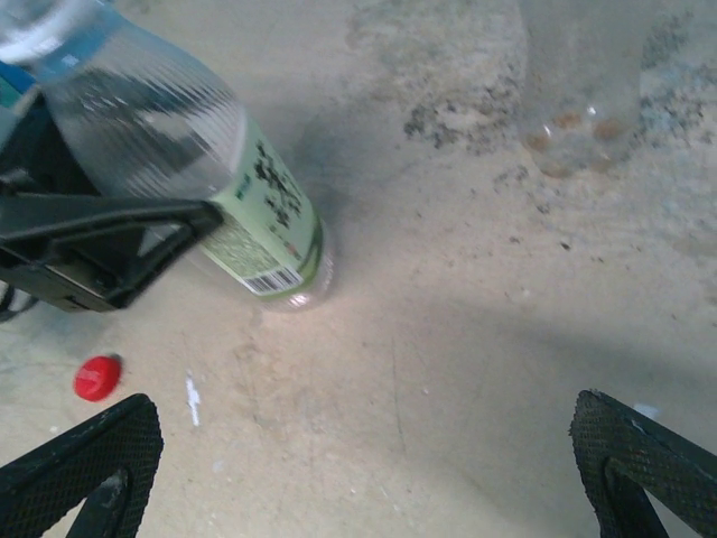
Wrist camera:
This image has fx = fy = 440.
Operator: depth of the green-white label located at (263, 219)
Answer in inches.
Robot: 7.9 in.
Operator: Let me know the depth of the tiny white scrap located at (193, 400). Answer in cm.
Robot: 27.0 cm.
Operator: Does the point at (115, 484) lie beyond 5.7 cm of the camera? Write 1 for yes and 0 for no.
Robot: 1
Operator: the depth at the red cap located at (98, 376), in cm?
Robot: 29.0 cm.
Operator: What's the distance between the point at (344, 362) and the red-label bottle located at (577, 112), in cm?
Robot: 20.9 cm.
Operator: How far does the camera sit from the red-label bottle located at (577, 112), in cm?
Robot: 27.0 cm.
